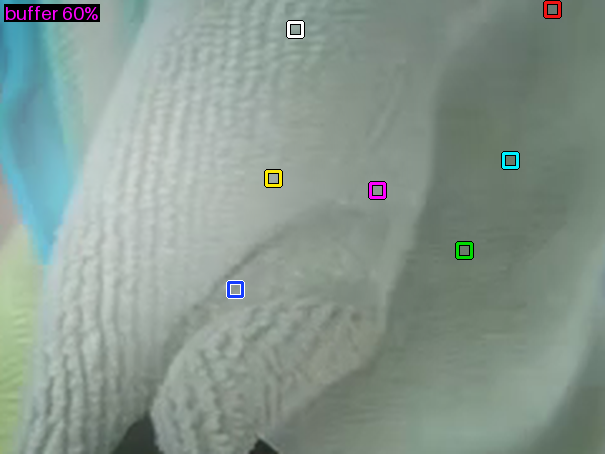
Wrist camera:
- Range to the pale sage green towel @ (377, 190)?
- 4.8 inches.
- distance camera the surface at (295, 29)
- 4.3 inches.
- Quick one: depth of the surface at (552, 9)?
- 6.1 inches.
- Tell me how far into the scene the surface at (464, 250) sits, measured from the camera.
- 5.6 inches.
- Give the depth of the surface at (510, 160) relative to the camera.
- 5.9 inches.
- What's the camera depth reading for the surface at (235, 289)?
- 4.4 inches.
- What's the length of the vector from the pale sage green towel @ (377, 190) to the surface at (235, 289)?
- 1.0 inches.
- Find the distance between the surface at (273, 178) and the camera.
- 4.3 inches.
